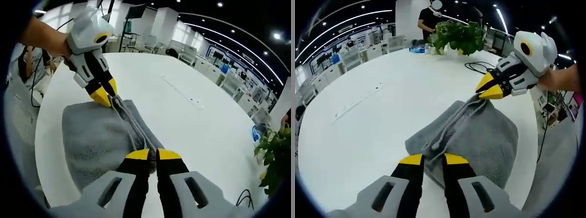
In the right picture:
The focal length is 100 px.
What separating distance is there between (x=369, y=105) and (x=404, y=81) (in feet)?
0.520

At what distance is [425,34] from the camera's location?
111.2 cm

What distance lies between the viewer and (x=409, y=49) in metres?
0.718

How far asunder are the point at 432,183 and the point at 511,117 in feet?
0.961

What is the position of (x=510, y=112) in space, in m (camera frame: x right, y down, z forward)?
(0.243, 0.012, 0.271)

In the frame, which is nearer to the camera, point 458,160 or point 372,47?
point 458,160

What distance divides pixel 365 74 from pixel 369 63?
277 mm

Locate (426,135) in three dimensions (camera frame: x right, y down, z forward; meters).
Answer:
(-0.026, 0.048, 0.171)

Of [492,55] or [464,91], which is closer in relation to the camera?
[464,91]

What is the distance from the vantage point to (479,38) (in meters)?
0.452

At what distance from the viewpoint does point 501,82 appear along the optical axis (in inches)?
6.67

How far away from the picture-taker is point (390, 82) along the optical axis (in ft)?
1.108

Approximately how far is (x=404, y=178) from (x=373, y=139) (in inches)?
6.77

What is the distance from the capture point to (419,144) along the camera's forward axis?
157mm

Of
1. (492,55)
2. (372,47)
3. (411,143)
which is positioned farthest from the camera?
(372,47)

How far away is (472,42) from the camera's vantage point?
44.4 cm

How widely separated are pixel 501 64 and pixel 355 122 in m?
0.396

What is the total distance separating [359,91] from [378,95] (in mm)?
124

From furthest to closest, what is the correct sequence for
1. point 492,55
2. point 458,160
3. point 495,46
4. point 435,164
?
point 495,46, point 492,55, point 435,164, point 458,160

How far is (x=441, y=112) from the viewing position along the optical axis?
0.248 metres

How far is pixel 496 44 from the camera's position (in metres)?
4.288

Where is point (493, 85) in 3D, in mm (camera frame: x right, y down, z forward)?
(110, -50, 177)

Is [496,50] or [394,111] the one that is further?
[496,50]
